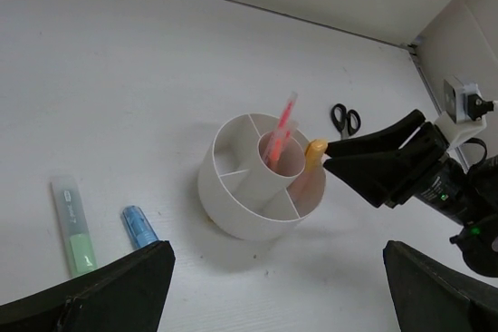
> Along the approach vector, what's the offset from the TCP to the green marker at (65, 190)?
17.3 cm
> Current distance from fingertips to the blue marker at (139, 230)?
29.5 cm
> Looking at the image, how far left or right of the fingertips is the organizer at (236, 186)?
Left by 6.0 cm
> Along the line the hand is pointing, how far ahead of the fingertips does the organizer lie?
20.7 cm
> In the photo, does the green marker at (65, 190) appear to the left of the hand? (Y/N)
Y
